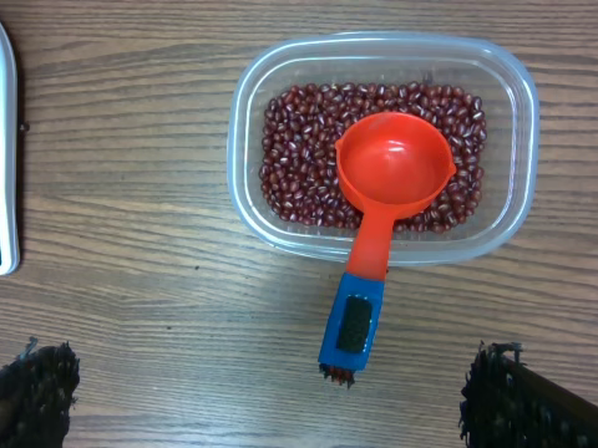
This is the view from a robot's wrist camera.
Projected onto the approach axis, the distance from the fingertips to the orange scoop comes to 16.9 centimeters.
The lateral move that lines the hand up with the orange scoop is 7.3 centimeters right.
